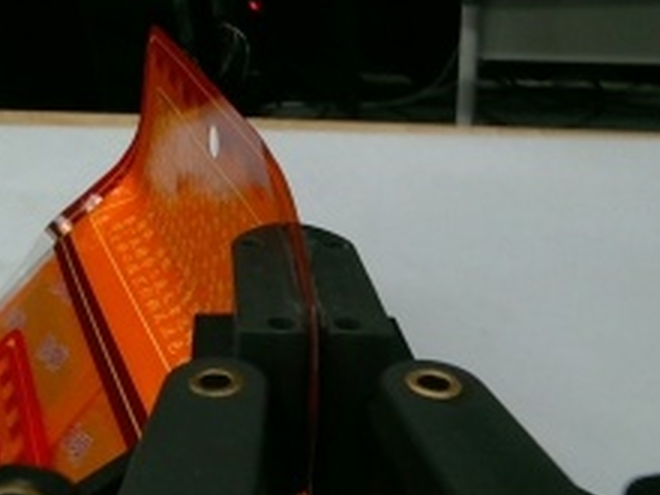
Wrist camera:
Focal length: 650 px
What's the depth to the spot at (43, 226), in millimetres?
387 millimetres
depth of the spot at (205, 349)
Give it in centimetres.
8.8 centimetres
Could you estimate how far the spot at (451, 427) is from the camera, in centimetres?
6.6 centimetres
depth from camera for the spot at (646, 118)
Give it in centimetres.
182.6 centimetres
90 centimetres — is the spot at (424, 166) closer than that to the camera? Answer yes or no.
Yes
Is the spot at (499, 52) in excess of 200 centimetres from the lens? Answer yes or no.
No
